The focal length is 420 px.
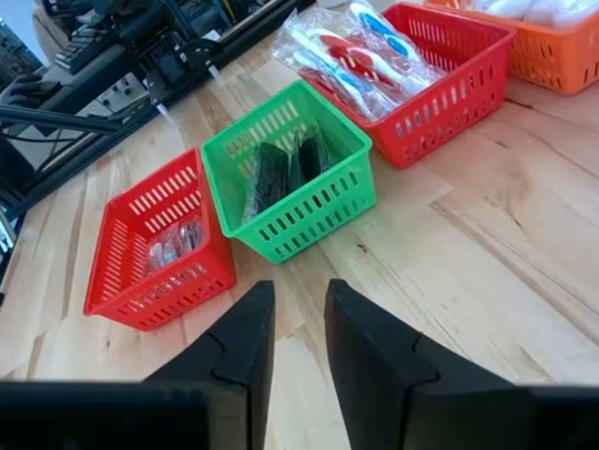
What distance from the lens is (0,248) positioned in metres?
0.652

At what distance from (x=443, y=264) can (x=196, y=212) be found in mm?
249

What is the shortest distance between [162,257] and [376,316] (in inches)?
12.61

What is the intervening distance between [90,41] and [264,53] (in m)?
0.641

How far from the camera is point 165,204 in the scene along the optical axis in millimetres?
408

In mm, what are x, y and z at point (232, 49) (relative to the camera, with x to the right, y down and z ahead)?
(-112, -292, 687)

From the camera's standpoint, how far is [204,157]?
36.3cm

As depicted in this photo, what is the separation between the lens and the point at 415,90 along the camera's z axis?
31.6 cm

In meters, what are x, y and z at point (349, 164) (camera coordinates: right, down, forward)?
(0.031, -0.038, 0.269)

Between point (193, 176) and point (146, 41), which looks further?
point (146, 41)

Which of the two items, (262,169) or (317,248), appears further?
(262,169)

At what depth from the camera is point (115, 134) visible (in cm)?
69.8

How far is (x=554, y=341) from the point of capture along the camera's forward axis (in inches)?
7.91

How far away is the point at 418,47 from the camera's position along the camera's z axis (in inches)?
15.43

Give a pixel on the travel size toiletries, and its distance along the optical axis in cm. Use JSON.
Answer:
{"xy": [356, 39], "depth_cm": 36.5}

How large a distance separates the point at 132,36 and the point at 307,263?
521 millimetres

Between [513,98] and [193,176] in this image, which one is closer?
[513,98]

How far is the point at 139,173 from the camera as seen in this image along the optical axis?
0.555 m
